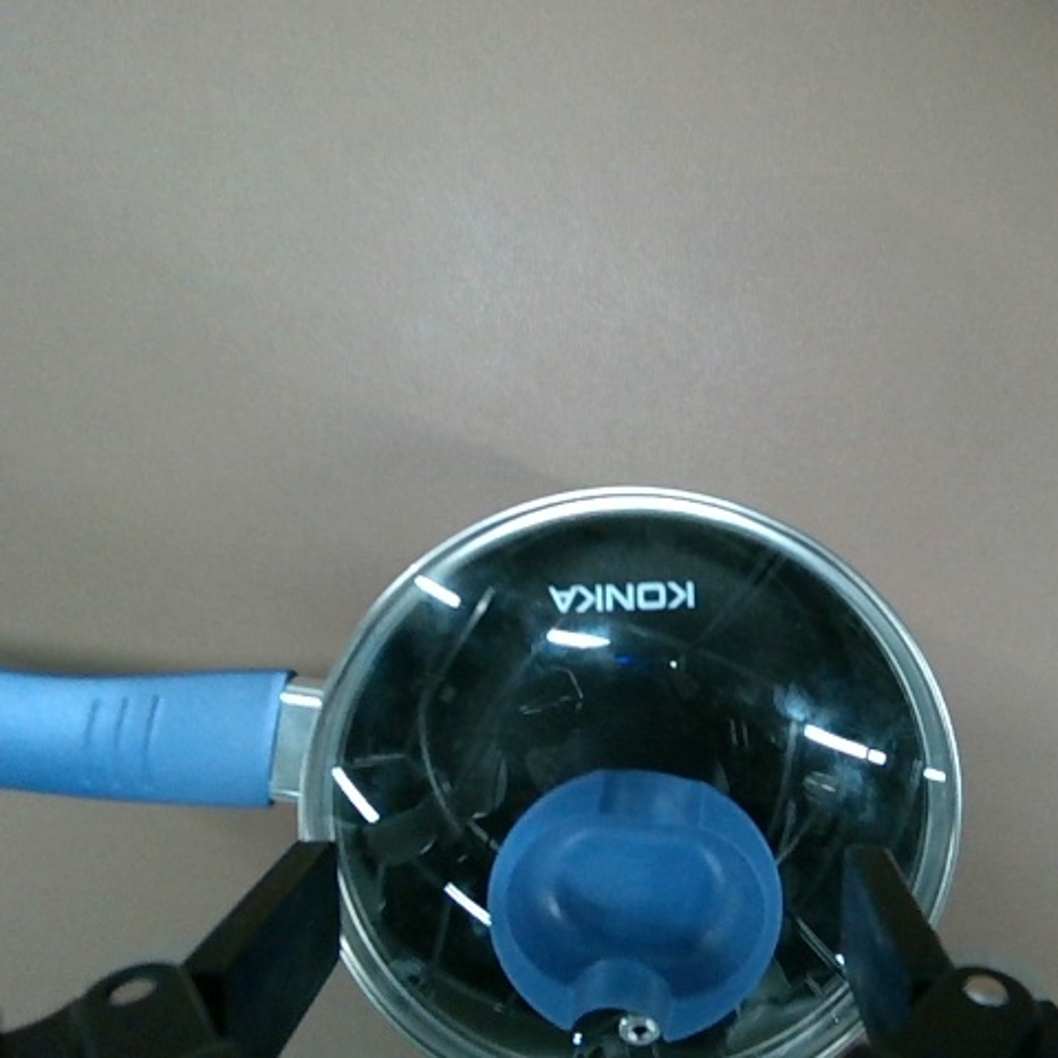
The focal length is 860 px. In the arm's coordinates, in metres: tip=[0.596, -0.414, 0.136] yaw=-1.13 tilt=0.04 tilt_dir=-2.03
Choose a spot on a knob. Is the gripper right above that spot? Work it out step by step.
Knob: pixel (635, 893)
Where the gripper would land: (596, 842)
Gap right in the picture ~ 0.007 m
Gap up in the picture ~ -0.011 m
Picture right, in the arm's axes = (cos(yaw), sin(yaw)) = (cos(-1.13), sin(-1.13)) = (0.427, -0.904)
Picture up, in the arm's axes = (-sin(yaw), cos(yaw)) = (0.904, 0.427)
Move = gap right * picture right + gap up * picture up = 0.007 * (0.427, -0.904) + (-0.011) * (0.904, 0.427) = (-0.007, -0.011) m
New position = tip + move = (0.596, -0.414) + (-0.007, -0.011) = (0.589, -0.425) m
Length of the move = sqrt((-0.007)**2 + (-0.011)**2) = 0.013 m
Lined up (within 0.02 m)? 0.013 < 0.02, so yes
